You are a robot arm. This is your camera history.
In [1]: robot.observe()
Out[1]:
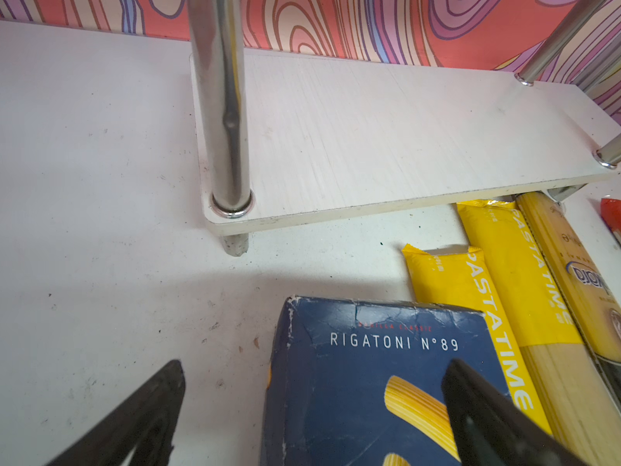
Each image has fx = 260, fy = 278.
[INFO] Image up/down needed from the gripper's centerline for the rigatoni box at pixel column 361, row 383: down
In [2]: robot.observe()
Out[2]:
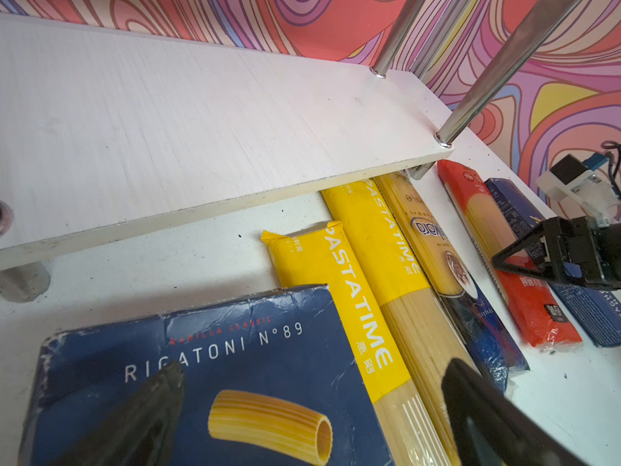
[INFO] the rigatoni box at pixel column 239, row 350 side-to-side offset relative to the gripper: 37mm left
